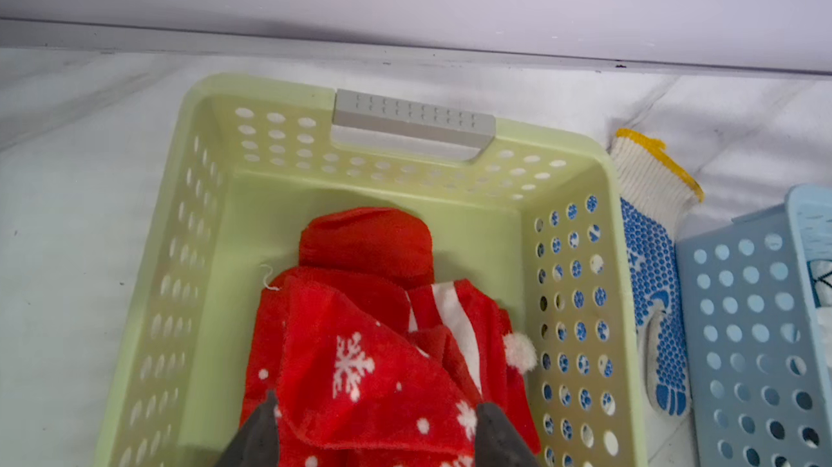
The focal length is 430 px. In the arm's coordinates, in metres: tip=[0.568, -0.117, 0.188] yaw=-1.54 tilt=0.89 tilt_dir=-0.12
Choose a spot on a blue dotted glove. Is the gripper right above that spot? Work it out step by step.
Blue dotted glove: pixel (661, 192)
Where the gripper would land: (348, 409)
Error right in the image ≈ 0.228 m
Error up in the image ≈ 0.124 m
Image right, in the arm's axes = (cos(yaw), sin(yaw)) = (cos(-1.54), sin(-1.54)) = (0.031, -1.000)
Image up, in the arm's axes = (-sin(yaw), cos(yaw)) = (1.000, 0.031)
Move = error right × image right + error up × image up = 0.228 × (0.031, -1.000) + 0.124 × (1.000, 0.031) = (0.131, -0.224) m
Target = tip + move = (0.568, -0.117) + (0.131, -0.224) = (0.699, -0.341) m
Length of the move = √(0.131² + (-0.224)²) = 0.259 m
Lined up (within 0.02 m)? 0.259 ≥ 0.02, so no
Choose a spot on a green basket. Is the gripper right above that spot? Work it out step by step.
Green basket: pixel (519, 208)
Where the gripper would land: (348, 409)
Error right in the image ≈ 0.118 m
Error up in the image ≈ 0.106 m
Image right, in the arm's axes = (cos(yaw), sin(yaw)) = (cos(-1.54), sin(-1.54)) = (0.031, -1.000)
Image up, in the arm's axes = (-sin(yaw), cos(yaw)) = (1.000, 0.031)
Move = error right × image right + error up × image up = 0.118 × (0.031, -1.000) + 0.106 × (1.000, 0.031) = (0.110, -0.115) m
Target = tip + move = (0.568, -0.117) + (0.110, -0.115) = (0.678, -0.232) m
Length of the move = √(0.110² + (-0.115)²) = 0.159 m
Lined up (within 0.02 m)? 0.159 ≥ 0.02, so no
